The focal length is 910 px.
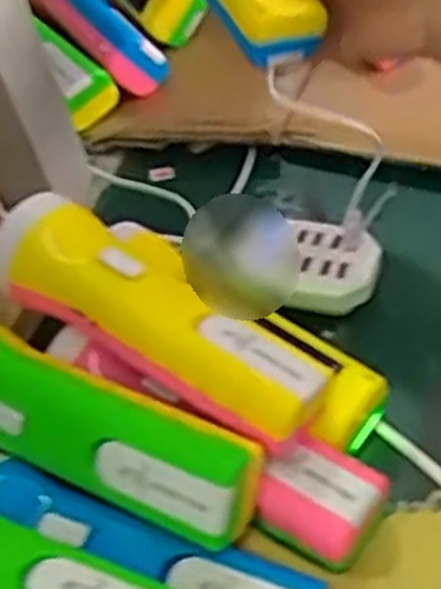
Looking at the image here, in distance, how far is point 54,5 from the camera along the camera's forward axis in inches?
23.30

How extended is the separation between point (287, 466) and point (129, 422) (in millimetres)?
68

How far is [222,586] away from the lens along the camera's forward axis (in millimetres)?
355

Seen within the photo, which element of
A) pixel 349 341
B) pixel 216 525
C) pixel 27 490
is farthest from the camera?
pixel 349 341

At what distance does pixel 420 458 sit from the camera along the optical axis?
0.40 metres

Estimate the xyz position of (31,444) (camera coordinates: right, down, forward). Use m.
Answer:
(-0.077, 0.061, 0.387)

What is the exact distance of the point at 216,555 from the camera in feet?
1.19

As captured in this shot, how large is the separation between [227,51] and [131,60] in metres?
0.12

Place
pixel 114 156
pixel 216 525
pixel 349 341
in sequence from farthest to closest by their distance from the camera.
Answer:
pixel 114 156
pixel 349 341
pixel 216 525

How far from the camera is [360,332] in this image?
46.3cm

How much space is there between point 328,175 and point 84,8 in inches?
8.01

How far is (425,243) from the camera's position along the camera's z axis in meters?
0.49

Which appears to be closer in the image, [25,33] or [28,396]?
[28,396]

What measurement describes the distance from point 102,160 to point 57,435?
0.804 ft

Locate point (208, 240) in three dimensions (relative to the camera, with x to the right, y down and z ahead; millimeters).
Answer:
(-6, -30, 508)

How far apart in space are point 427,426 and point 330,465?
6.6 cm

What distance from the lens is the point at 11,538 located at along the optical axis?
13.40 inches

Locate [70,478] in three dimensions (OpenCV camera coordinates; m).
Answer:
(-0.060, 0.074, 0.380)

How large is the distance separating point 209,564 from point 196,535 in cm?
1.7

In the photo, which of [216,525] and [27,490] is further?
[27,490]

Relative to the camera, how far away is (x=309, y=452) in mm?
385

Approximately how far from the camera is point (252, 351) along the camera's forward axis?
38.0cm

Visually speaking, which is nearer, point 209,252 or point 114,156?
point 209,252
